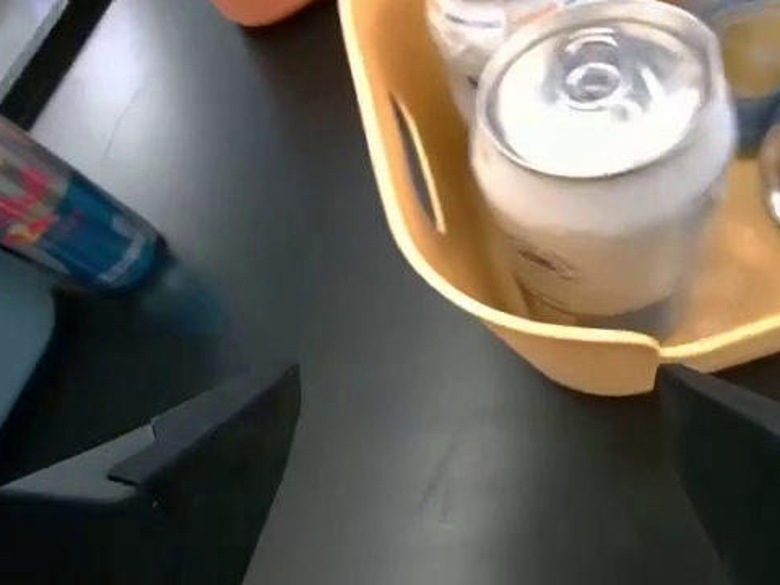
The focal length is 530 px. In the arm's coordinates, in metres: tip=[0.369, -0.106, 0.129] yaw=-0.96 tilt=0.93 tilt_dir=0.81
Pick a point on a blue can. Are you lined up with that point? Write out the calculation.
Blue can: pixel (26, 205)
Where the gripper would land if it went straight down: (531, 496)
Offset right in the picture ~ -0.227 m
Offset up in the picture ~ 0.132 m
Picture right, in the arm's axes = (cos(yaw), sin(yaw)) = (cos(-0.96), sin(-0.96)) = (0.574, -0.819)
Picture up, in the arm's axes = (-sin(yaw), cos(yaw)) = (0.819, 0.574)
Move = offset right * picture right + offset up * picture up = -0.227 * (0.574, -0.819) + 0.132 * (0.819, 0.574) = (-0.022, 0.262) m
Goal = tip + move = (0.369, -0.106) + (-0.022, 0.262) = (0.347, 0.156) m
Length of the move = sqrt((-0.022)**2 + 0.262**2) = 0.263 m
Lined up (within 0.02 m)? 0.263 >= 0.02, so no
